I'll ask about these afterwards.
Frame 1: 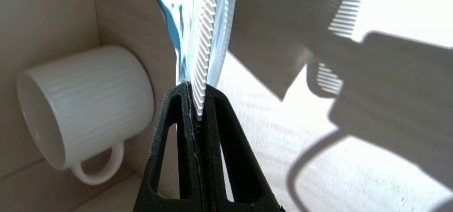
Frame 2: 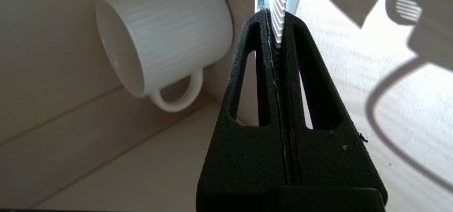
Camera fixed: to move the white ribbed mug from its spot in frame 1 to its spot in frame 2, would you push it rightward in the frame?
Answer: Yes.
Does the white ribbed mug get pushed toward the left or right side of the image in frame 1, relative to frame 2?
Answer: Left.
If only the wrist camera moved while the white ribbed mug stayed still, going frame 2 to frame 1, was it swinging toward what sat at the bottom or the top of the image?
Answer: The top.
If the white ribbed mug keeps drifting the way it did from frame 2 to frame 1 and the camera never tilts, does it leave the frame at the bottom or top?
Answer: Bottom.
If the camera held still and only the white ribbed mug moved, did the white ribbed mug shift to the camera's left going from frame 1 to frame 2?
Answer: No.
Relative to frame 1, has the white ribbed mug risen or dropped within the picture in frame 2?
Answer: Risen.
